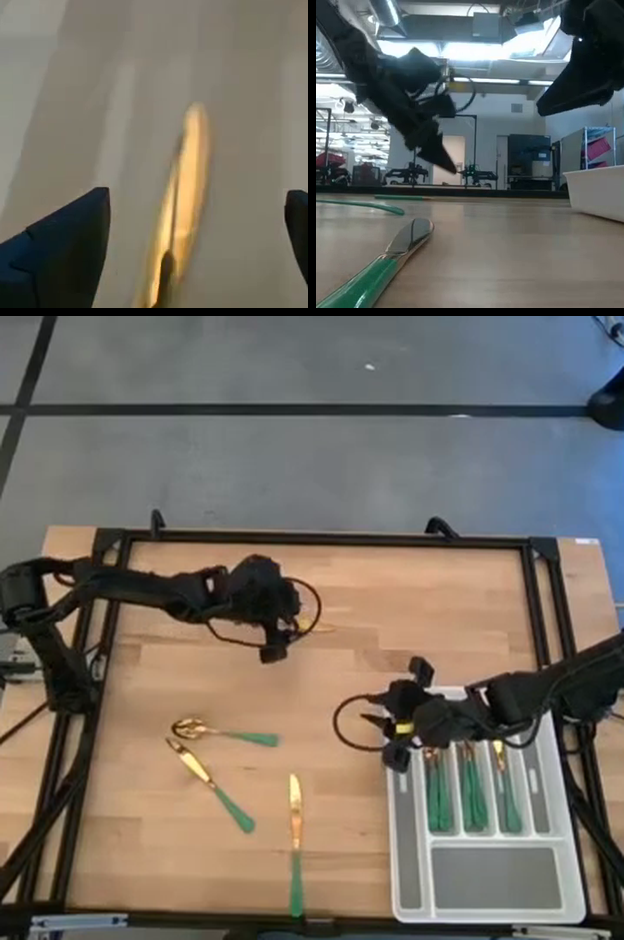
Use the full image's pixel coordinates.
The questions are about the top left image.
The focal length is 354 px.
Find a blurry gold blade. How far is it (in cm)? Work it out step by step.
Location: (174, 216)
Edges: (159, 217), (198, 228)
Span in the image = sqrt((198 - 159)**2 + (228 - 217)**2) = 41 px
Physical span ~ 1.9 cm
Distance from the camera = focal length * physical span / span in the image = 354 * 1.9 / 41 = 16.4 cm
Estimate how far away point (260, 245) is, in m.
0.159
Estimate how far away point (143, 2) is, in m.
0.235
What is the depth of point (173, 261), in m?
0.162
